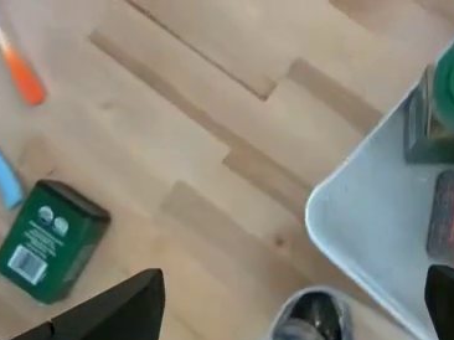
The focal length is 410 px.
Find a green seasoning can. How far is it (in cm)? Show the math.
Pixel: (55, 235)
Endpoints: (22, 288), (79, 193)
Apparent size = √((79 - 22)² + (288 - 193)²) = 111 px
True size ≈ 8.4 cm
Depth = focal length · true size / apparent size = 410 · 8.4 / 111 = 31.0 cm
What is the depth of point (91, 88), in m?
0.332
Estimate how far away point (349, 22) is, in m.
0.301
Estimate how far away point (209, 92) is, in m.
0.317
